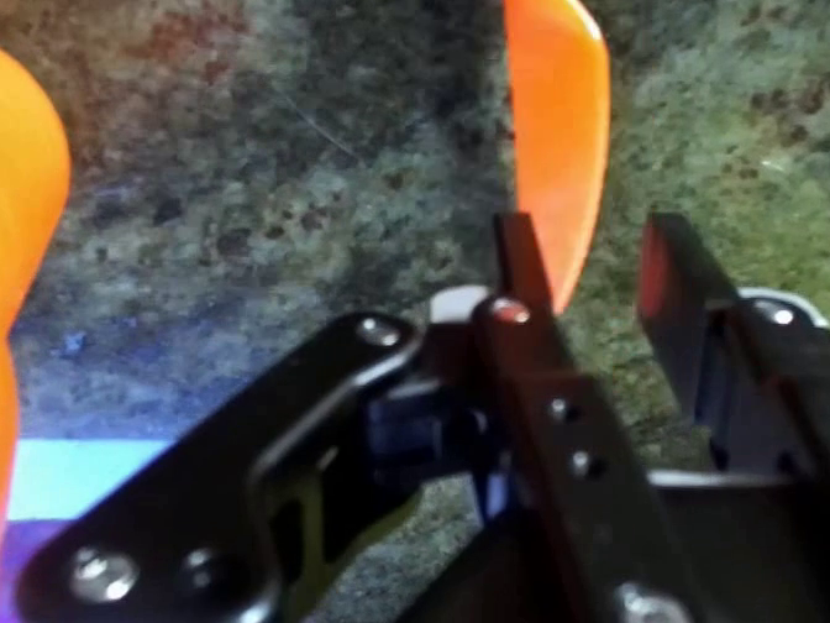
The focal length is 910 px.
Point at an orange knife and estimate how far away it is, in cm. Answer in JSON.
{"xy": [557, 105], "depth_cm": 19.4}
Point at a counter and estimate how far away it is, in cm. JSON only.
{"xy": [292, 105], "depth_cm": 19.9}
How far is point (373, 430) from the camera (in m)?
0.113
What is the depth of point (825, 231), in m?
0.217
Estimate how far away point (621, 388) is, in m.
0.230
